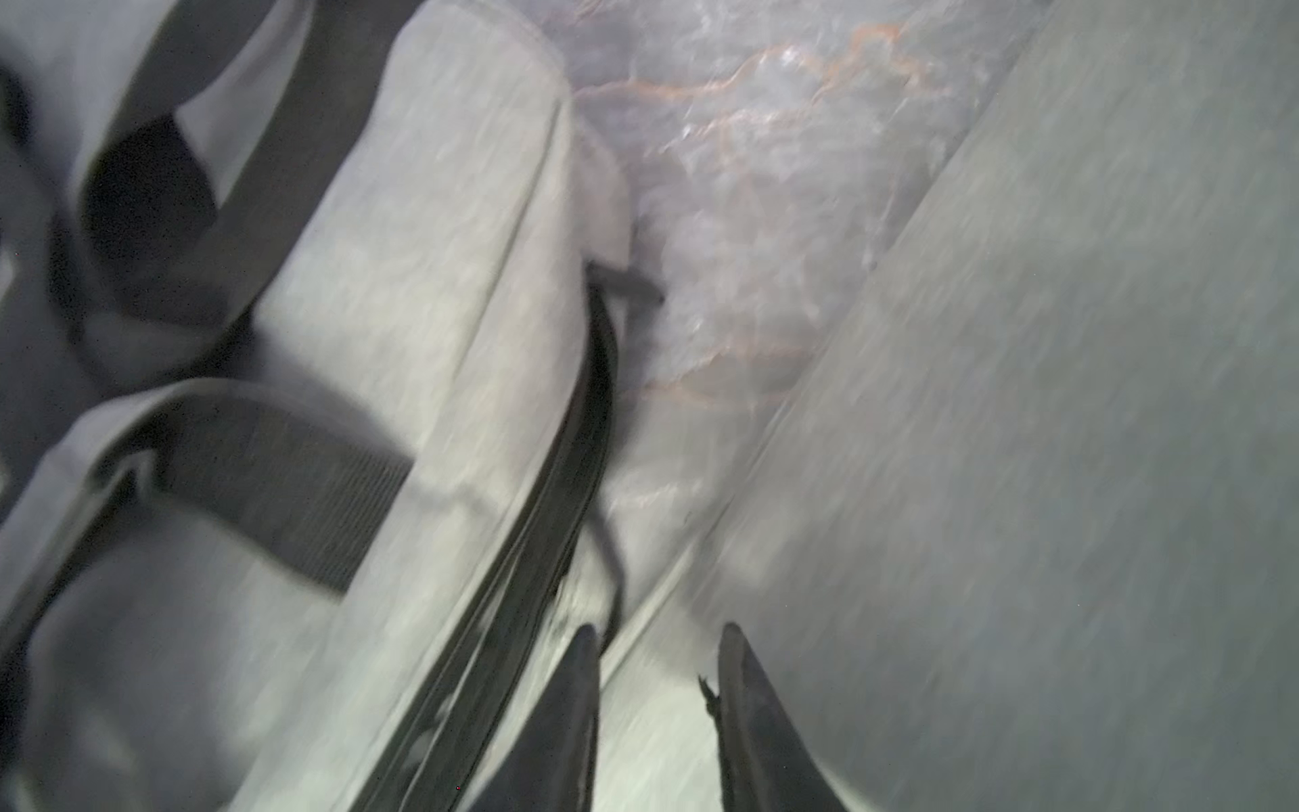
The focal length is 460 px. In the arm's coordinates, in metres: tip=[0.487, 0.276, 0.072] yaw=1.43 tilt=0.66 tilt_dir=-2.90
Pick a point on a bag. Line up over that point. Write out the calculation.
Bag: at (300, 649)
Where the gripper would land: (683, 612)
Gap right in the image ≈ -0.080 m
Gap up in the image ≈ -0.001 m
Image right, in the arm's axes = (cos(yaw), sin(yaw)) = (cos(1.43), sin(1.43)) = (0.140, 0.990)
Image up, in the arm's axes = (-sin(yaw), cos(yaw)) = (-0.990, 0.140)
Move = gap right * image right + gap up * image up = -0.080 * (0.140, 0.990) + (-0.001) * (-0.990, 0.140) = (-0.010, -0.079) m
Goal = tip + move = (0.487, 0.276) + (-0.010, -0.079) = (0.477, 0.197) m
Length of the move = sqrt((-0.010)^2 + (-0.079)^2) = 0.080 m
Lined up already (within 0.02 m)? 0.080 >= 0.02, so no
